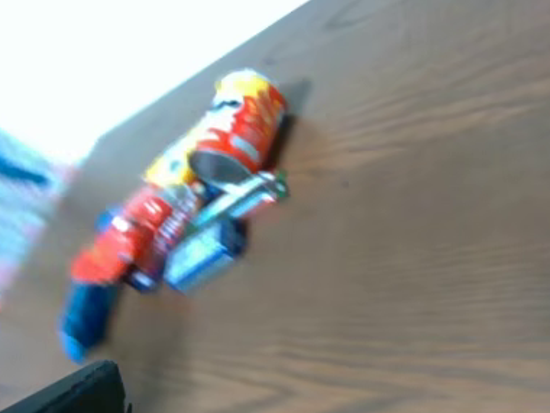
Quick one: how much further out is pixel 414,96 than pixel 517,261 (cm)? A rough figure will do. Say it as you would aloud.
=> Fourteen centimetres.
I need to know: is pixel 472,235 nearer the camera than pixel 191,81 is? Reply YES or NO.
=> YES.
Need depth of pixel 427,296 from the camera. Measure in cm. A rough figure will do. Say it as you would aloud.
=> Twenty-six centimetres.
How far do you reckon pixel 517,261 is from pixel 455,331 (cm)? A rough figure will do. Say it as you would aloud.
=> Five centimetres.
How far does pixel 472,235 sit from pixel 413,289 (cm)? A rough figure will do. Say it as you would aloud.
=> Five centimetres.
